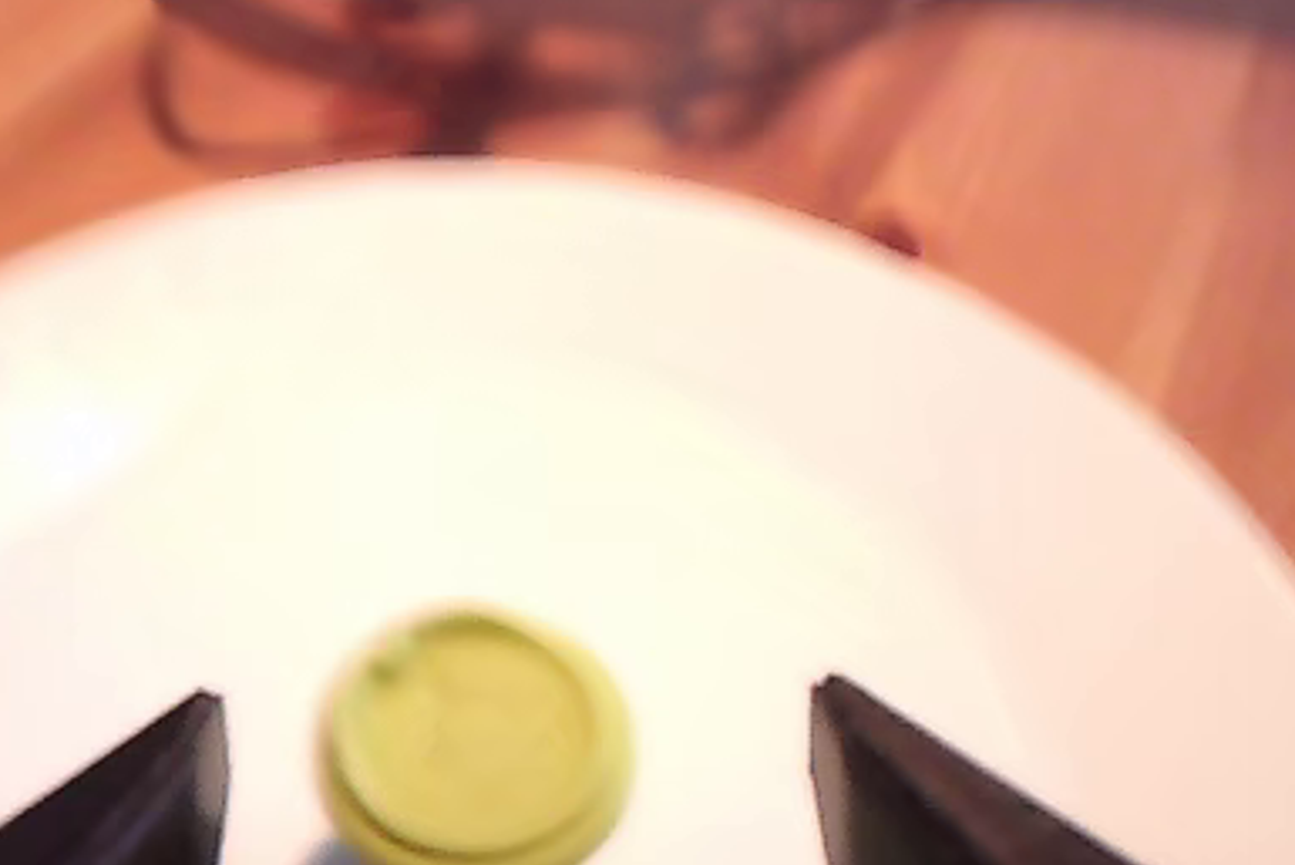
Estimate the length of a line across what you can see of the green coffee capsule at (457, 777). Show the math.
Actual span ~ 2.8 cm
Endpoints: (324, 707), (595, 850)
Span in pixels = sqrt((595 - 324)**2 + (850 - 707)**2) = 306 px
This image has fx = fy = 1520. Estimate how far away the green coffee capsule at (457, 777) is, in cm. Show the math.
Depth = focal length * actual span / span in pixels = 1520 * 2.8 / 306 = 13.9 cm
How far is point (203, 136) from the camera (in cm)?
27.1
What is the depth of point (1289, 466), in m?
0.216
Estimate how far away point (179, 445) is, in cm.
20.6
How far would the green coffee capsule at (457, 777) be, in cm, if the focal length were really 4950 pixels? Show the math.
Depth = focal length * actual span / span in pixels = 4950 * 2.8 / 306 = 45.3 cm
